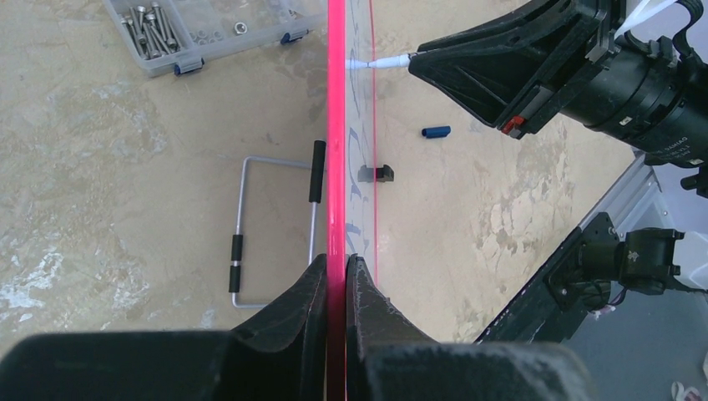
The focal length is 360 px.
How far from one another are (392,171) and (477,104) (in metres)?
0.17

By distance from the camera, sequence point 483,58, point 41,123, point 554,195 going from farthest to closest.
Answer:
1. point 554,195
2. point 41,123
3. point 483,58

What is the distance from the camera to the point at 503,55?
231 mm

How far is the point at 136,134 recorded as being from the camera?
330 mm

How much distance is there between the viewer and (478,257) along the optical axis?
0.51 metres

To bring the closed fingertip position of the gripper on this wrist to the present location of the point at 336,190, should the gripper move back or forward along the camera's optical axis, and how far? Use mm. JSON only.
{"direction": "back", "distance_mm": 30}

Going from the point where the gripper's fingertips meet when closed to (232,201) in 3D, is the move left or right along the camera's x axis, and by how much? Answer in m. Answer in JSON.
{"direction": "left", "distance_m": 0.121}

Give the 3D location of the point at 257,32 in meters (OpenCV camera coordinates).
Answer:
(-0.106, -0.177, 0.371)

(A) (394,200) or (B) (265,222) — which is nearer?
(B) (265,222)

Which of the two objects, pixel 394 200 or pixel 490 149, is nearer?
pixel 394 200

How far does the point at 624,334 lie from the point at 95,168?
0.82 meters

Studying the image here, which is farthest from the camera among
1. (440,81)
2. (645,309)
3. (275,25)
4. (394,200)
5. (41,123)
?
(645,309)

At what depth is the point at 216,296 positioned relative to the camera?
352 millimetres

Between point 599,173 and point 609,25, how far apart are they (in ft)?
1.80

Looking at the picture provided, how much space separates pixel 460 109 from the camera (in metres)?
0.51

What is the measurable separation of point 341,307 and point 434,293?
1.251 feet

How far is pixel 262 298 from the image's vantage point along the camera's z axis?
0.37 m

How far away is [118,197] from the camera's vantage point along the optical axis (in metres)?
0.32

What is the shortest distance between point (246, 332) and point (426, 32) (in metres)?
0.51

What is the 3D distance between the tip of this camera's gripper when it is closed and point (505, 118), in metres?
0.18

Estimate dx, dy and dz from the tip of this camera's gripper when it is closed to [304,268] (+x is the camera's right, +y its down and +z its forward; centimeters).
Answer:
(-5.3, 4.7, 24.4)

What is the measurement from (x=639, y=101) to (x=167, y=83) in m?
0.38

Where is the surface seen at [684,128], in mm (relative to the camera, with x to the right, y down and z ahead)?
(201, -47, 220)

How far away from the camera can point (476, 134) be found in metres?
0.52

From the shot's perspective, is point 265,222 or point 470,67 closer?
point 470,67

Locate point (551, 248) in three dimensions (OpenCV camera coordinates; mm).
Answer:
(310, 72, 576)

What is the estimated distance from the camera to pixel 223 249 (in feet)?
1.17
